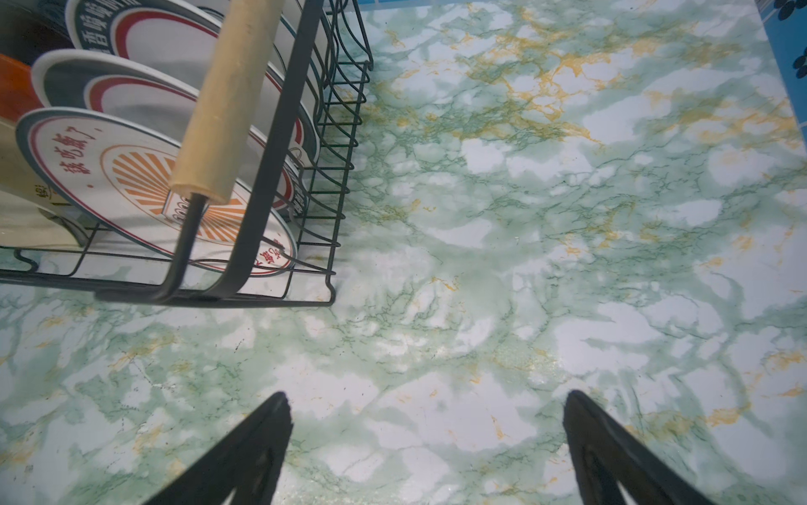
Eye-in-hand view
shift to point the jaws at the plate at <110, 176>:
left: 9.3 inches and up: 1.4 inches
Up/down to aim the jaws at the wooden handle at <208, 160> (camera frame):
up
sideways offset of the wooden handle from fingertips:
left: 3.0 inches
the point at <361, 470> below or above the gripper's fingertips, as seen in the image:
below
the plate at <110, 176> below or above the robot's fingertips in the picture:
above
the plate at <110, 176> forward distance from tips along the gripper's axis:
6.0 inches
